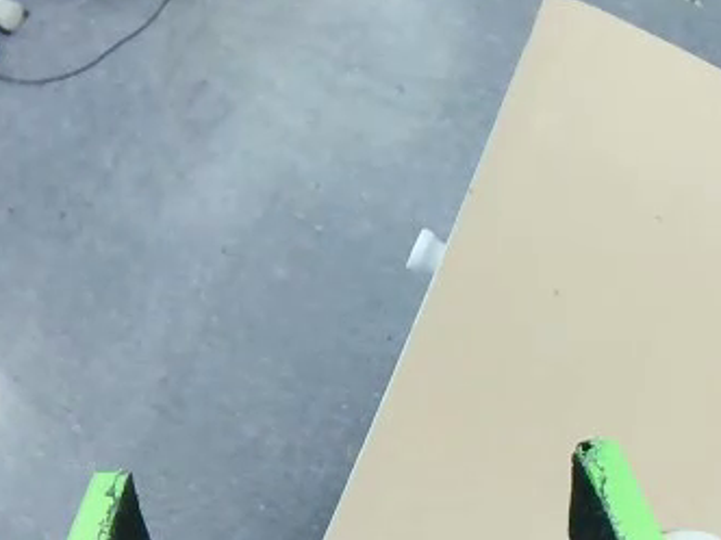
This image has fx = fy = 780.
1. Determine whether point (x=181, y=371) is positioned farther from the camera than point (x=361, y=105). Write 1 for yes and 0 for no.
0
2. Give me the direct distance from point (x=472, y=426) to point (x=207, y=165).
Roughly 1.22 m.
3. How far is point (x=342, y=129) from where the picture was taken?
Roughly 1.61 m.
4. How far from the camera would you say point (x=207, y=165) is?
Roughly 1.56 m.
5. what depth is point (x=472, y=426) at
Roughly 0.44 m.
6. Order point (x=613, y=497) and point (x=444, y=191) by distance to the camera: which is closest?
Point (x=613, y=497).
